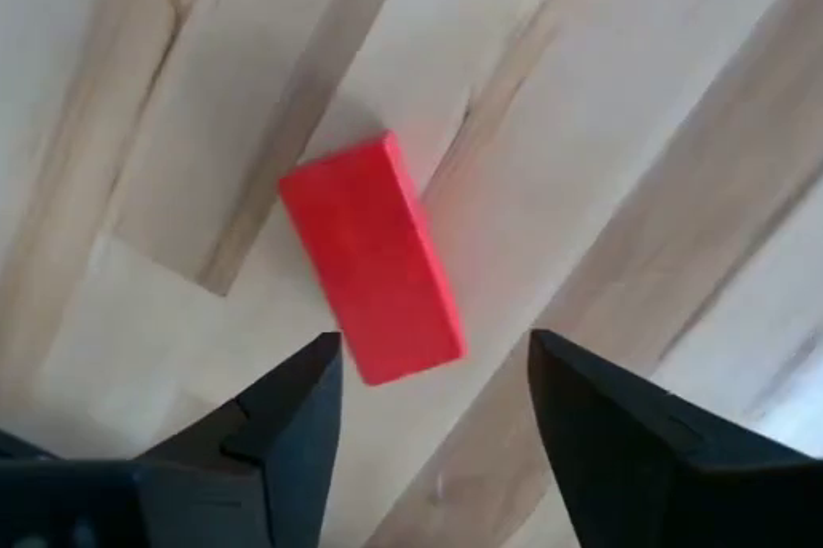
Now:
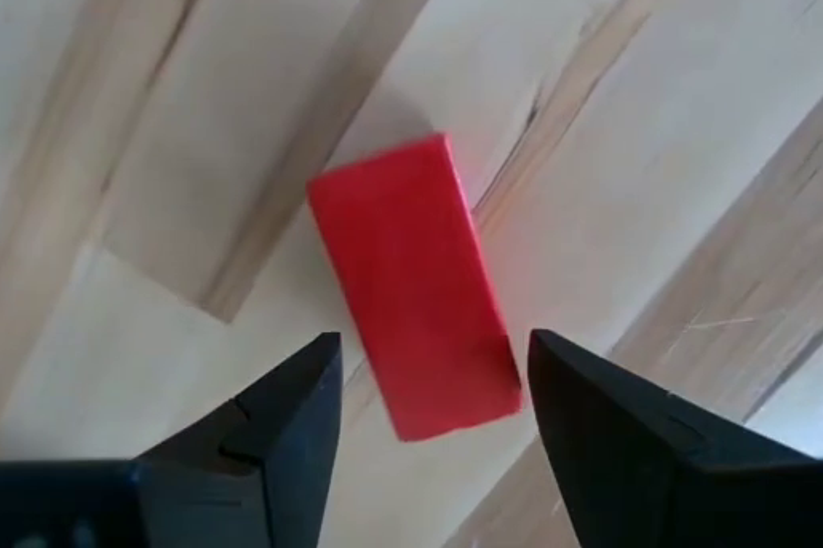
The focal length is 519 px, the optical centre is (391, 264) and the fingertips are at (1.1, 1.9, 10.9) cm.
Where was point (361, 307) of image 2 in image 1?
[331, 281]
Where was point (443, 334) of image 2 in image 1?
[397, 299]
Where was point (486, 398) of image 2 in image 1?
[435, 347]
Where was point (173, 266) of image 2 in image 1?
[174, 248]
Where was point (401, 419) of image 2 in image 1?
[367, 368]
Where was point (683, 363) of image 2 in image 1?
[605, 317]
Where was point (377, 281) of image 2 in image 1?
[341, 258]
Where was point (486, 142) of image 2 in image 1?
[431, 136]
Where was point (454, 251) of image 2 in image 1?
[404, 236]
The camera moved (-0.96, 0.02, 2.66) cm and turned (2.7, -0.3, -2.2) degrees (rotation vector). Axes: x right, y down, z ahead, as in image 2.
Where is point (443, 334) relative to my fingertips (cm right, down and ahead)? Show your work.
Same point in image 1: (397, 299)
Lens distortion: small
Without the rotation = (397, 299) rotated by (-2.7, 0.3, 2.2) degrees = (398, 324)
Disparity in x = 398 - 443 = -45 px
Pixels from centre = 398 - 391 = 7 px
Depth = (focal length · move right - pixels from centre · move ahead) / disparity = (519 · (-0.96) - 7 · 2.66) / (-45) = (-498.24 - 18.62) / (-45) = -516.86 / (-45) = 11.5 cm
Right of the camera = (x - centre x) · depth / focal length = (443 - 391) · 11.5 / 519 = 1.2 cm
Down from the camera = (y - centre y) · depth / focal length = (334 - 264) · 11.5 / 519 = 1.6 cm
From the fingertips = (right, down, depth) - fingertips = (1.2, 1.6, 11.5) - (1.1, 1.9, 10.9) = (0.1, -0.3, 0.6) cm
Between the fingers? maybe
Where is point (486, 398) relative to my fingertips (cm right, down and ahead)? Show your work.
Same point in image 1: (435, 347)
Lens distortion: small
Without the rotation = (435, 347) rotated by (-2.7, 0.3, 2.2) degrees = (434, 374)
Disparity in x = 434 - 486 = -52 px
Pixels from centre = 434 - 391 = 43 px
Depth = (focal length · move right - pixels from centre · move ahead) / disparity = (519 · (-0.96) - 43 · 2.66) / (-52) = (-498.24 - 114.38) / (-52) = -612.62 / (-52) = 11.8 cm
Right of the camera = (x - centre x) · depth / focal length = (486 - 391) · 11.8 / 519 = 2.2 cm
Down from the camera = (y - centre y) · depth / focal length = (398 - 264) · 11.8 / 519 = 3.0 cm
From the fingertips = (right, down, depth) - fingertips = (2.2, 3.0, 11.8) - (1.1, 1.9, 10.9) = (1.1, 1.1, 0.9) cm
Between the fingers? maybe
